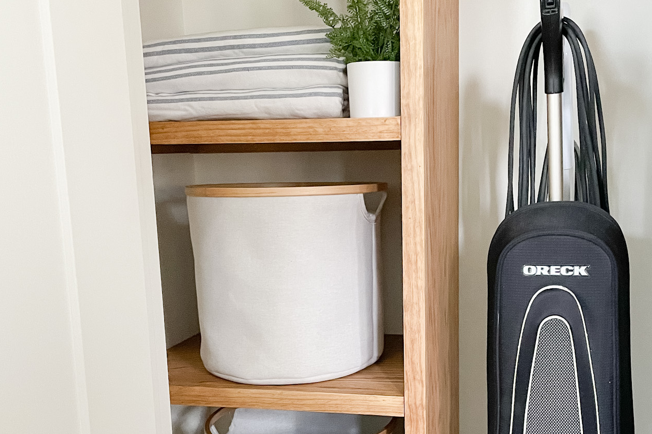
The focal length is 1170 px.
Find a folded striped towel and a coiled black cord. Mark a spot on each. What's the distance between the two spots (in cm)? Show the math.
Folded striped towel: at (248, 74), depth: about 198.0 cm
Coiled black cord: at (585, 126), depth: about 201.5 cm
Gap across the image: about 58.4 cm
Depth gap = 201.5 - 198.0 = 3.5 cm
Straight-line distance = sqrt(gap across the image^2 + depth gap^2) = sqrt(58.4^2 + 3.5^2) = 58.5 cm
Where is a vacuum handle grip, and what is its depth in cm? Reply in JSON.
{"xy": [551, 32], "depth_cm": 195.8}
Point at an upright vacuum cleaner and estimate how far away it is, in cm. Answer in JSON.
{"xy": [563, 389], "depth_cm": 194.9}
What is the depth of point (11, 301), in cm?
155.1
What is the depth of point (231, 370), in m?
2.10
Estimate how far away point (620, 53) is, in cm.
223.5
